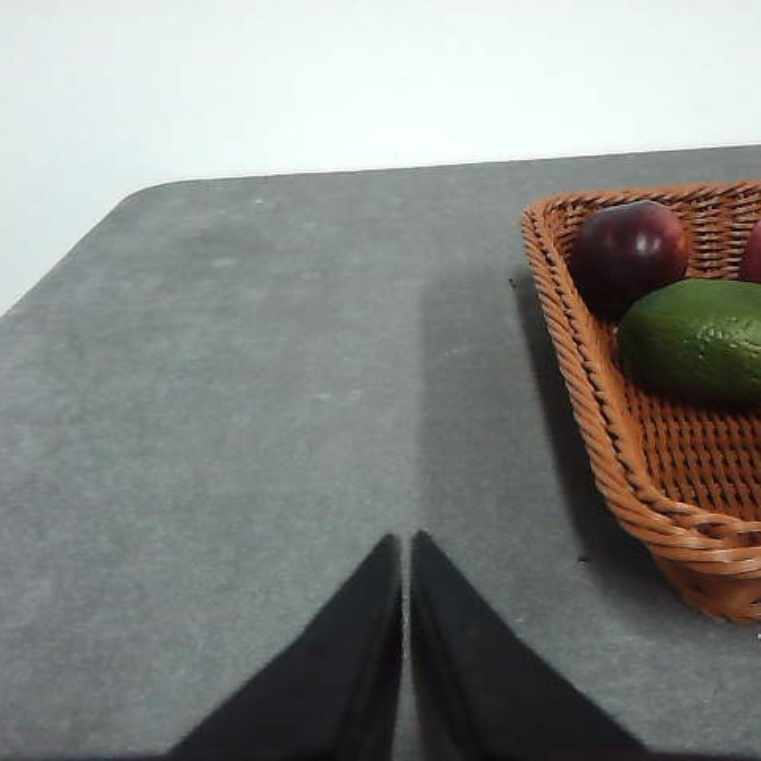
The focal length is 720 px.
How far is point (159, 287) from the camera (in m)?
0.500
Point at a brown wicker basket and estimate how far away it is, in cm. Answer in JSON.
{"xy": [688, 479], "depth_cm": 29.0}
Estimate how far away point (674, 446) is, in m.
0.307
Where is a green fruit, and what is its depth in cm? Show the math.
Position in the image: (728, 341)
Edge pixels: (723, 281), (723, 401)
Apparent span = 401 - 281 = 120 px
True span ≈ 5.3 cm
Distance = focal length · true span / apparent span = 720 · 5.3 / 120 = 31.8 cm
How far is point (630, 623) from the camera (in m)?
0.246
